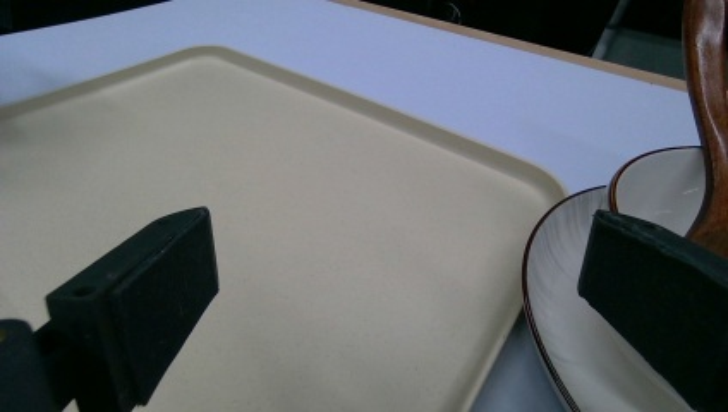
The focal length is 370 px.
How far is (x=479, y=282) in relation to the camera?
0.240 metres

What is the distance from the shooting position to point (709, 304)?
0.214 feet

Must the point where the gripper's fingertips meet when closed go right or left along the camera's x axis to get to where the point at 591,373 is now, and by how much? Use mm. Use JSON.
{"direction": "right", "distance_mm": 110}

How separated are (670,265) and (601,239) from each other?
1.5cm

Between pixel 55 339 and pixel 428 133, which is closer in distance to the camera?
pixel 55 339

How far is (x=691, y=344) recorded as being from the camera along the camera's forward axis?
6.8 centimetres

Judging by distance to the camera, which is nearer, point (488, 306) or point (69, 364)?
point (69, 364)

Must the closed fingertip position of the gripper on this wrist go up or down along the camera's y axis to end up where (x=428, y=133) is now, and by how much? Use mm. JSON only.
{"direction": "up", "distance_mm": 76}

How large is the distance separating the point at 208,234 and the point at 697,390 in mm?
102

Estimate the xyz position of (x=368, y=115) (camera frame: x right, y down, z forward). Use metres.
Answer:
(0.005, -0.087, 0.364)

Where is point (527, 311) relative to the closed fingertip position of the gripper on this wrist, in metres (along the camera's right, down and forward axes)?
(0.078, 0.049, 0.084)

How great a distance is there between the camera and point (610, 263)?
8.3 cm

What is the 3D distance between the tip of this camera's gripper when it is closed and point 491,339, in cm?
13.3

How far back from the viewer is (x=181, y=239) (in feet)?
0.249

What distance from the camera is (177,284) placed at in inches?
2.95

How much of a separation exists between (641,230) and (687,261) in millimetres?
11

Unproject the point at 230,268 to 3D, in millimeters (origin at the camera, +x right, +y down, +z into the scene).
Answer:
(-81, 38, 227)

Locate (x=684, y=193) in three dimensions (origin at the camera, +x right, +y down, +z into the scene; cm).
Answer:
(20.7, -0.8, 23.9)

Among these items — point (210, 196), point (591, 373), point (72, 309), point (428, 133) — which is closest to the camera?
point (72, 309)

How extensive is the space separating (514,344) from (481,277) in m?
0.044

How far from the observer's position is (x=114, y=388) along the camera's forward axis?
0.060 m

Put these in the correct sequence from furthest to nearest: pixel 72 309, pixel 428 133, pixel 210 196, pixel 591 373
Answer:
pixel 428 133 > pixel 210 196 > pixel 591 373 > pixel 72 309

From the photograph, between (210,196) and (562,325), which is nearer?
(562,325)

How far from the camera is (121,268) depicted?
0.064 metres

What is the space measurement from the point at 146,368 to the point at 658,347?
9.7 centimetres

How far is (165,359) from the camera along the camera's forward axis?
7.1cm
